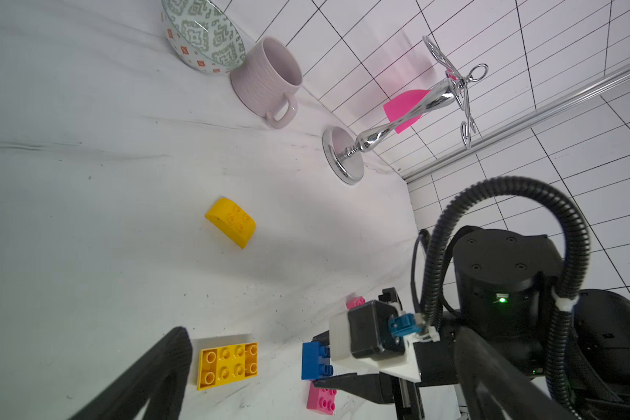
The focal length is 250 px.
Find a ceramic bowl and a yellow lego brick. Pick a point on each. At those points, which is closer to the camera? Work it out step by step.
Ceramic bowl: at (203, 35), depth ≈ 38.7 cm
Yellow lego brick: at (230, 219), depth ≈ 31.5 cm
Depths: 31.5 < 38.7
Closer: yellow lego brick
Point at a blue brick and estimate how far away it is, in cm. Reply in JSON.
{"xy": [316, 352], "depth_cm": 25.9}
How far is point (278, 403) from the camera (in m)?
0.301
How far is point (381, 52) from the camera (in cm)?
59.6
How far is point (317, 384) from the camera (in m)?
0.255
